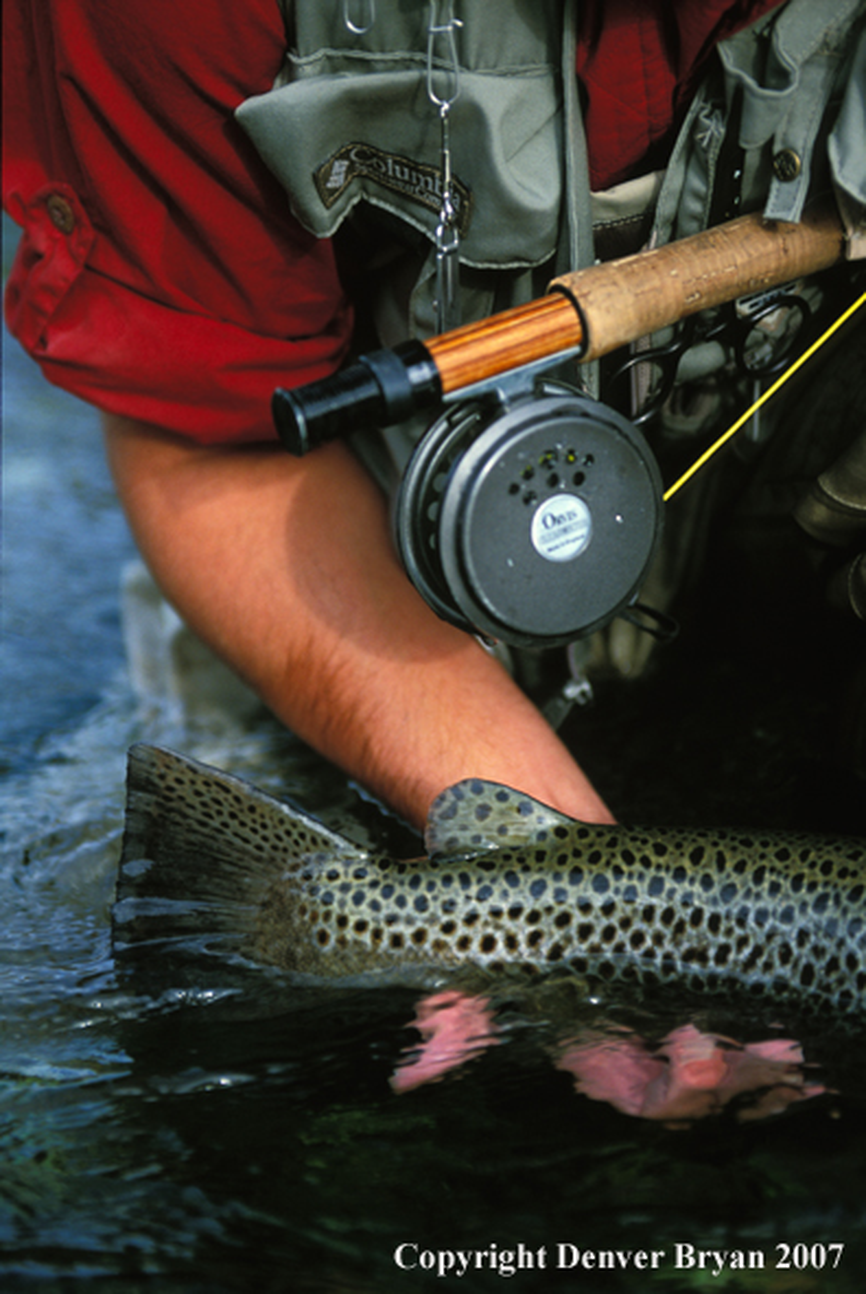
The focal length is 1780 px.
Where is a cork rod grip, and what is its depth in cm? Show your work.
Position in the image: (698, 274)
Edge pixels: (578, 313), (840, 228)
Size in pixels = √((840 - 578)² + (313 - 228)²) = 275 px
True size ≈ 8.9 cm
Distance = focal length · true size / size in pixels = 1780 · 8.9 / 275 = 57.6 cm
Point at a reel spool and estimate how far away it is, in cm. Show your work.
Position in the image: (530, 516)
Edge pixels: (405, 567), (654, 466)
Size in pixels = √((654 - 405)² + (567 - 466)²) = 269 px
True size ≈ 8.4 cm
Distance = focal length · true size / size in pixels = 1780 · 8.4 / 269 = 55.6 cm
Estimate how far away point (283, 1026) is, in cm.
56.0
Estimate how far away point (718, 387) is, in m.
0.683
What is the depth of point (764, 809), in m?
0.674
